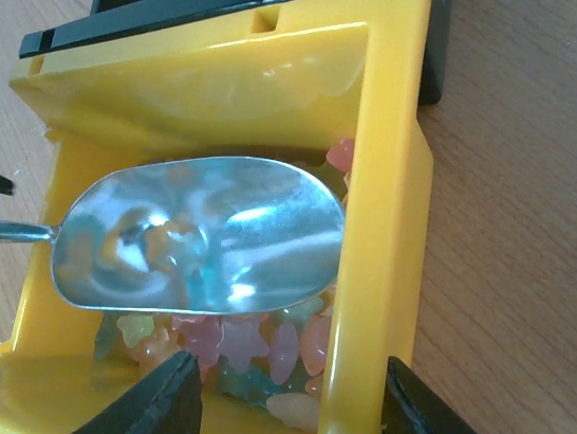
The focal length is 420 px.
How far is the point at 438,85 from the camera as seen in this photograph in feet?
0.476

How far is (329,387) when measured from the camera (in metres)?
0.074

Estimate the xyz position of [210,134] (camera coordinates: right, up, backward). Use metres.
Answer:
(-0.029, 0.031, -0.156)

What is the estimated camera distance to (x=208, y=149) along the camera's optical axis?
173mm

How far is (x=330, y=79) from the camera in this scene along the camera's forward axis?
0.343ft

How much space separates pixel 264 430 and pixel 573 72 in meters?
0.151

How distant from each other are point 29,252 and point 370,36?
252 mm

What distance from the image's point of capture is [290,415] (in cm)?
13.4

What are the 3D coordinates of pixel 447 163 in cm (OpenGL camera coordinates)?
(5.6, 1.9, -14.7)

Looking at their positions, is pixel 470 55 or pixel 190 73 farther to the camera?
pixel 470 55

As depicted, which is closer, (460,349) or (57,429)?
(57,429)

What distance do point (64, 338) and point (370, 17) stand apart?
0.580 ft

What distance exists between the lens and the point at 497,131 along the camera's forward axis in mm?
142

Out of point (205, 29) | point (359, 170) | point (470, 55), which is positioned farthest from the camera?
point (470, 55)

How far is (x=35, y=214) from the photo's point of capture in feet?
0.842

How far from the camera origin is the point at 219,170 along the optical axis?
146 mm

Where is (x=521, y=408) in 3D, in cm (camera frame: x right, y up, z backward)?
(7.0, -5.7, -12.1)

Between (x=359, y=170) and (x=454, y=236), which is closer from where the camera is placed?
(x=359, y=170)

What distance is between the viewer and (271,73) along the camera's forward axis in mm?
107

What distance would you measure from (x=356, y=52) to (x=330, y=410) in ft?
0.245

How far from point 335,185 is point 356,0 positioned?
7.1cm

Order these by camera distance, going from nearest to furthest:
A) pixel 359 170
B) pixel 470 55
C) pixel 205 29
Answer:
pixel 359 170 < pixel 205 29 < pixel 470 55
